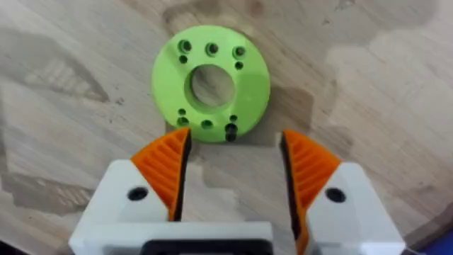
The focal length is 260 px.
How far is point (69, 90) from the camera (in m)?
0.22
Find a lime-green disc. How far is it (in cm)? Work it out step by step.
Position in the image: (207, 44)
Endpoints: (151, 83), (269, 83)
Apparent size = 269 - 151 = 118 px
True size ≈ 8.7 cm
Distance from the camera = focal length * true size / apparent size = 260 * 8.7 / 118 = 19.2 cm
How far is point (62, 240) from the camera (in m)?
0.29
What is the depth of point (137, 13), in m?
0.19
